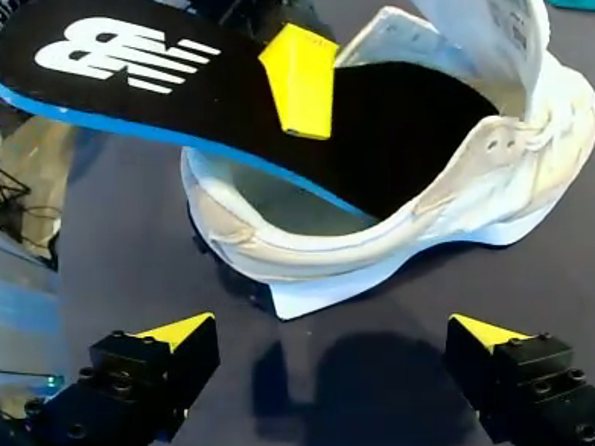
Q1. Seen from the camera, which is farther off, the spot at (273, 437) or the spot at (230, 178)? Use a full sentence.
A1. Of the spot at (273, 437) and the spot at (230, 178), the camera is farther from the spot at (273, 437).

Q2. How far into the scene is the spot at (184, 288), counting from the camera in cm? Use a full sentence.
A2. The spot at (184, 288) lies at roughly 22.2 centimeters from the camera.

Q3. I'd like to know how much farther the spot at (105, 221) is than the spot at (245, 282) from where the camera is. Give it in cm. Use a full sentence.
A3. Relative to the spot at (245, 282), the spot at (105, 221) is further back by 4.8 centimeters.

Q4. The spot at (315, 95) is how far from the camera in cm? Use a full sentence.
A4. The range from the camera to the spot at (315, 95) is 10.6 centimeters.

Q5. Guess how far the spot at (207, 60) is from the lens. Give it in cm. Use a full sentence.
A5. The estimated depth of the spot at (207, 60) from the camera is 9.1 centimeters.

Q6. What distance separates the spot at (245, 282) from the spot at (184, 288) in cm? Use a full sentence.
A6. The segment joining the spot at (245, 282) and the spot at (184, 288) has a length of 4.9 centimeters.

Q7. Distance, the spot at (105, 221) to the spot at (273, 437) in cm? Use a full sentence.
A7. The segment joining the spot at (105, 221) and the spot at (273, 437) has a length of 22.9 centimeters.

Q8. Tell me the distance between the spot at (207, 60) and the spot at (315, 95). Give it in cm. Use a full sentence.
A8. The estimated distance from the spot at (315, 95) to the spot at (207, 60) is 4.0 centimeters.

